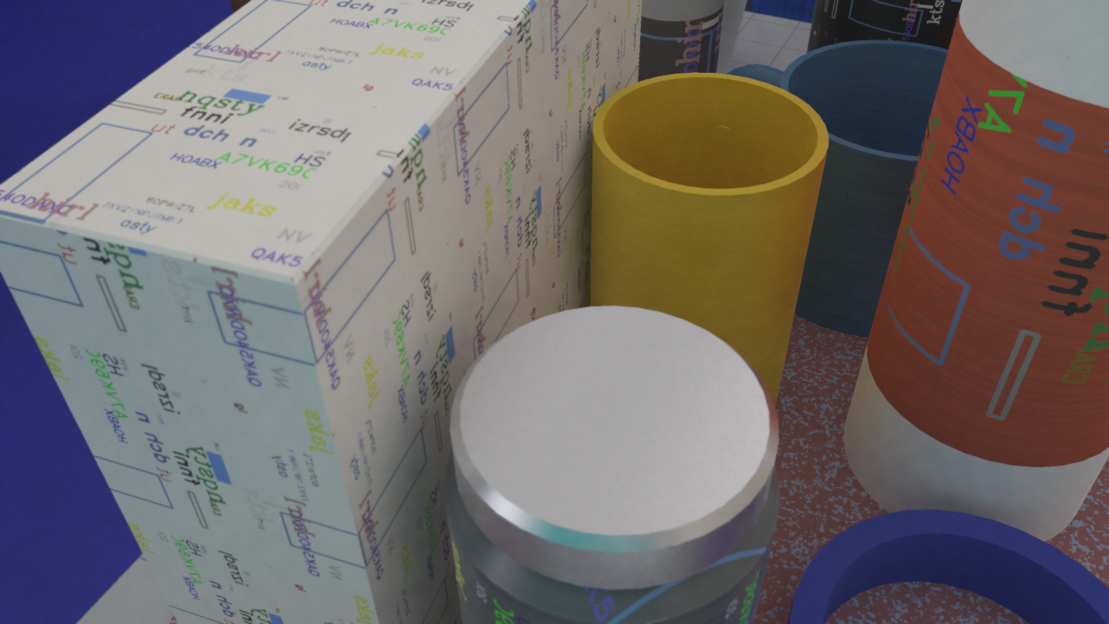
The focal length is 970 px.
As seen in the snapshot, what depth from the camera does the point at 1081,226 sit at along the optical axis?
0.719 feet

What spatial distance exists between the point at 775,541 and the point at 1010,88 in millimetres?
152

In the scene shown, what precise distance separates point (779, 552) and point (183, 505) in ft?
0.582

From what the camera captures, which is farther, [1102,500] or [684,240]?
[1102,500]

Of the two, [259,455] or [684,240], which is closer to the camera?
[259,455]

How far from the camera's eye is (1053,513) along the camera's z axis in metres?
0.288

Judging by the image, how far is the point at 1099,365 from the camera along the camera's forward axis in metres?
0.244

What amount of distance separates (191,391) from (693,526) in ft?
0.300

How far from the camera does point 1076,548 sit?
0.297m

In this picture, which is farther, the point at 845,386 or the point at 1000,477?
the point at 845,386

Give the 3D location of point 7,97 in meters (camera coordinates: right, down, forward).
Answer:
(-0.987, -0.387, 1.752)

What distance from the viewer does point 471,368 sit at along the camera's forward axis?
19.3cm

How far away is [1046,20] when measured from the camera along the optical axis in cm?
20.1

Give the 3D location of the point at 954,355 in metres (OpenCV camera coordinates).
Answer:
(0.107, 0.012, 0.259)

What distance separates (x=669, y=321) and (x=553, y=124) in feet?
0.244

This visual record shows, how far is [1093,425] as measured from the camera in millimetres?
261

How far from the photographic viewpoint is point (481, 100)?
0.655 ft
